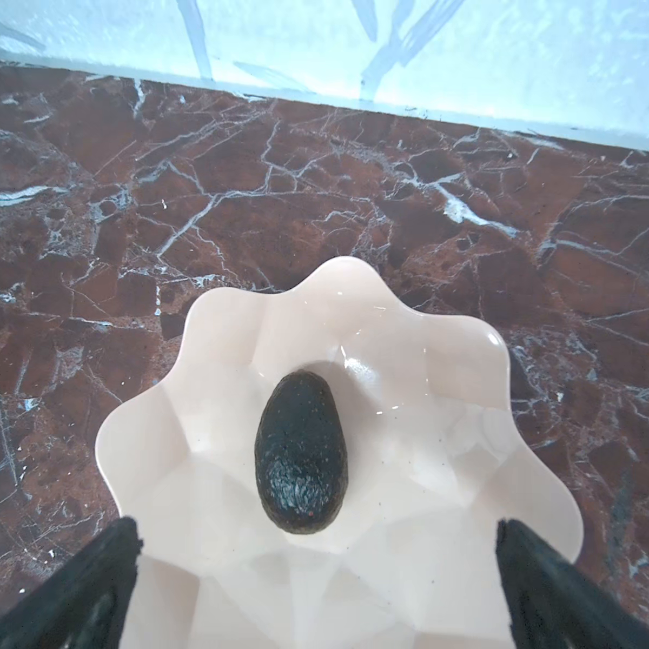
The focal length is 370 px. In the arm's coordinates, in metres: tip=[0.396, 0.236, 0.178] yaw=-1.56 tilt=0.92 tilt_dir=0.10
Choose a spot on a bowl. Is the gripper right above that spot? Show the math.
Bowl: pixel (392, 580)
Going straight down, the gripper lands at: (333, 522)
Gap right in the picture ≈ 0.033 m
Gap up in the picture ≈ -0.029 m
Picture right, in the arm's axes = (cos(yaw), sin(yaw)) = (cos(-1.56), sin(-1.56)) = (0.011, -1.000)
Picture up, in the arm's axes = (-sin(yaw), cos(yaw)) = (1.000, 0.011)
Move = gap right · picture right + gap up · picture up = 0.033 · (0.011, -1.000) + (-0.029) · (1.000, 0.011) = (-0.029, -0.033) m
New position = tip + move = (0.396, 0.236) + (-0.029, -0.033) = (0.367, 0.203) m
Distance to move = √((-0.029)² + (-0.033)²) = 0.044 m
Lined up (within 0.02 m)? 0.044 ≥ 0.02, so no
